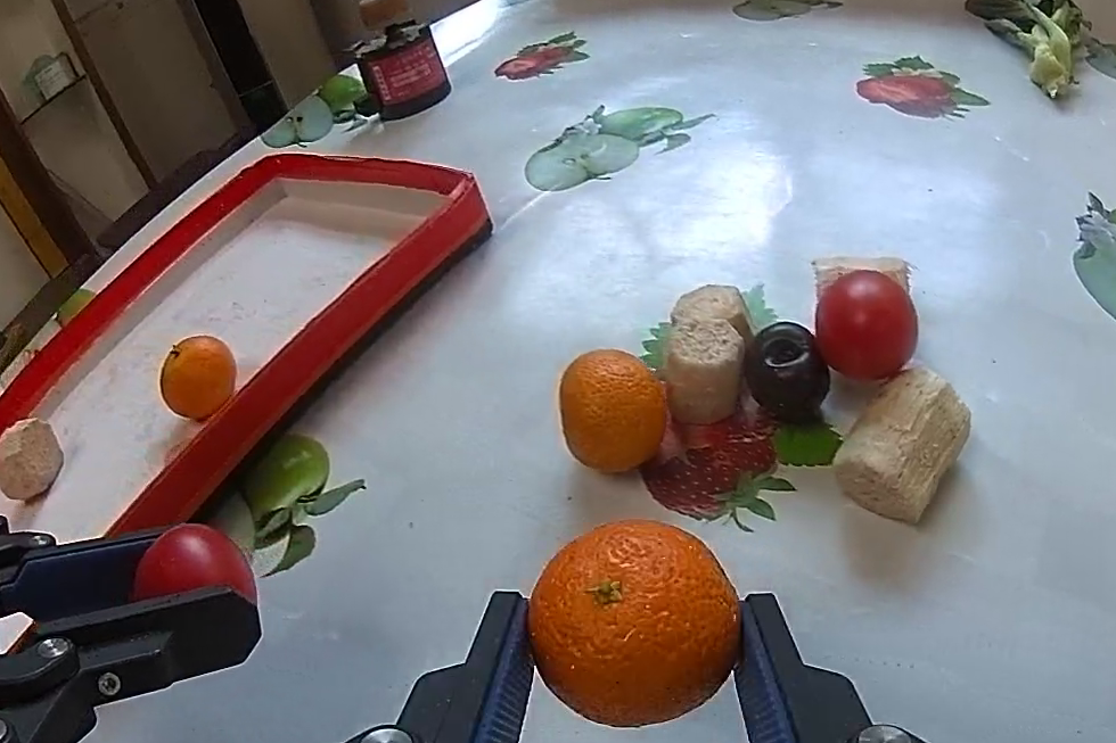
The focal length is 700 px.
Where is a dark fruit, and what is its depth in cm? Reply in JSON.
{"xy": [786, 368], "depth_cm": 19.3}
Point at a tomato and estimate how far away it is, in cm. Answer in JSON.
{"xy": [864, 323], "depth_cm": 17.7}
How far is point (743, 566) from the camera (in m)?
0.181
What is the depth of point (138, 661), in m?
0.109
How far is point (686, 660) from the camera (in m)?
0.105
